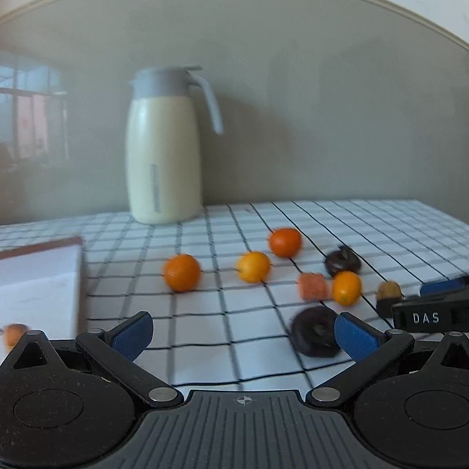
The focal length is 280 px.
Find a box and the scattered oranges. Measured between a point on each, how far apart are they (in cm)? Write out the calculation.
Box: at (15, 284), depth ≈ 25.8 cm
Scattered oranges: at (183, 271), depth ≈ 26.9 cm
Gap in the image plane ≈ 22.9 cm
Depth gap = 26.9 - 25.8 = 1.1 cm
Straight-line distance = sqrt(gap in the image plane^2 + depth gap^2) = sqrt(22.9^2 + 1.1^2) = 22.9 cm
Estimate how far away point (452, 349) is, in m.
0.073
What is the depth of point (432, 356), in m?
0.068
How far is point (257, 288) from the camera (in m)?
0.290
